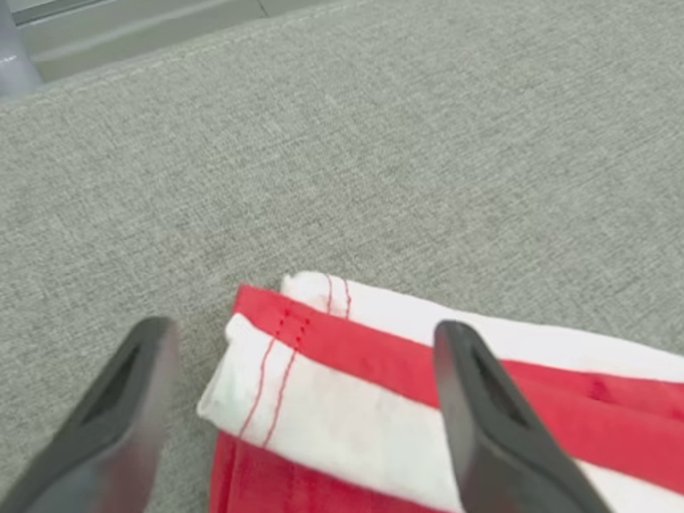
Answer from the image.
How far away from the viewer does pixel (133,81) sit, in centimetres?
18.7 centimetres
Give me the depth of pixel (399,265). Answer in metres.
0.178 metres
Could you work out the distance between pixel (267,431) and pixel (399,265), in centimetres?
6.7 centimetres
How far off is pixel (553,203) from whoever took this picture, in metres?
0.203 metres
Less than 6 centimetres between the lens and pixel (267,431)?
no
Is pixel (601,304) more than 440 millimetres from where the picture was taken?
no
